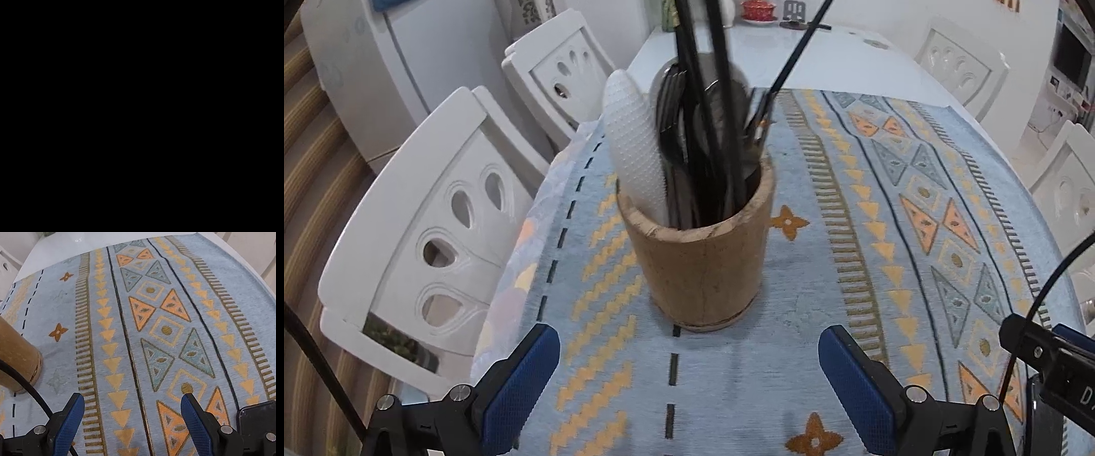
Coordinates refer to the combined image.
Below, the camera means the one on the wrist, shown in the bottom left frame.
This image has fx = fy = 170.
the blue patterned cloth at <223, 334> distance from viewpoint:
236 mm.
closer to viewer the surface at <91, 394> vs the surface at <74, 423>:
The surface at <74, 423>.
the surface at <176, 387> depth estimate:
208 mm.
